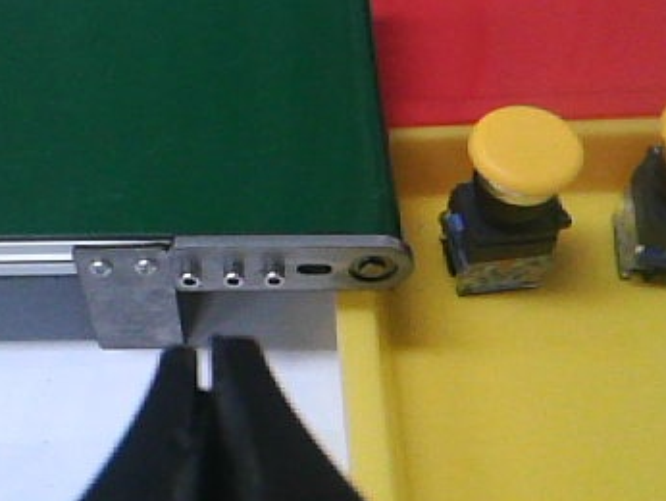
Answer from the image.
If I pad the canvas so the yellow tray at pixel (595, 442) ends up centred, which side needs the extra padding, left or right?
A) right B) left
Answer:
A
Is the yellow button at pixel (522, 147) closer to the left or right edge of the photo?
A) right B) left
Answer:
A
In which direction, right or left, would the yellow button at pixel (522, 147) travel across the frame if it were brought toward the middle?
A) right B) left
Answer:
B
